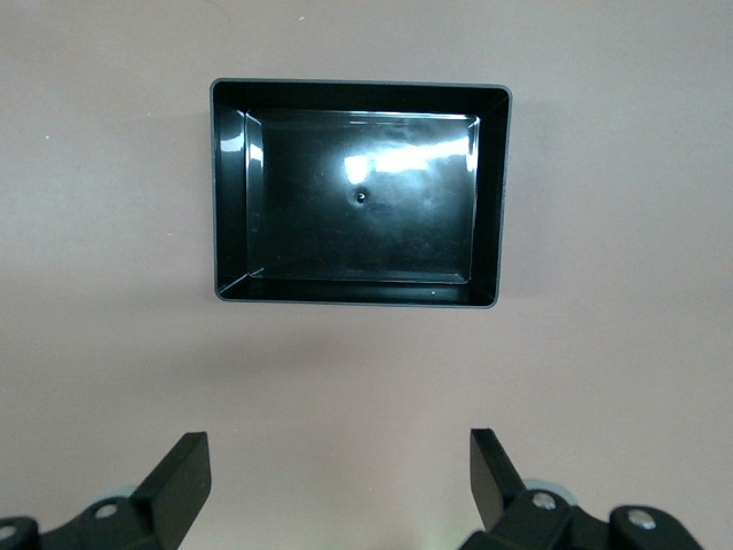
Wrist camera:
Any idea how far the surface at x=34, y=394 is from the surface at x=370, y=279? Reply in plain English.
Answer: The estimated distance from the surface at x=370, y=279 to the surface at x=34, y=394 is 20.3 in.
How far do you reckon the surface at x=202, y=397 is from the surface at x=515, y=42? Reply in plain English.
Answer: The surface at x=202, y=397 and the surface at x=515, y=42 are 24.9 in apart.
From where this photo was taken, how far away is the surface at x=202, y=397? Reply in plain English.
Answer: Seen from the camera, the surface at x=202, y=397 lies at a depth of 24.8 in.
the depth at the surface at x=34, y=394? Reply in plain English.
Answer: The depth at the surface at x=34, y=394 is 25.0 in.
